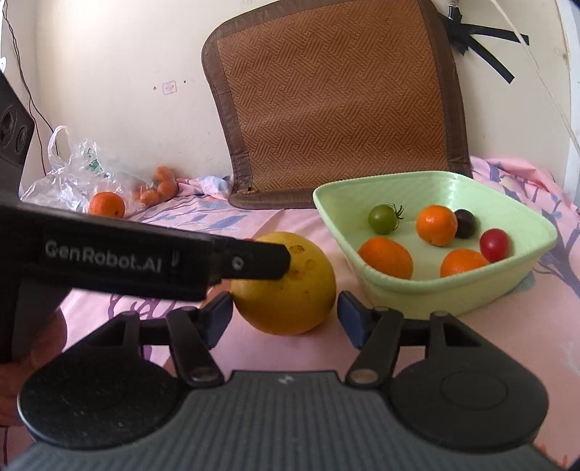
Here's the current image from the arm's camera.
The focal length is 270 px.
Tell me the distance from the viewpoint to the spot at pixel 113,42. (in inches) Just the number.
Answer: 15.8
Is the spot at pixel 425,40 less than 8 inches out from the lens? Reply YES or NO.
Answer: NO
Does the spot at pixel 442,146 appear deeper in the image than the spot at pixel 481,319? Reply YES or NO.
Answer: YES
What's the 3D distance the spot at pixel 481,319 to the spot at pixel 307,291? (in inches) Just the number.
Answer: 4.9
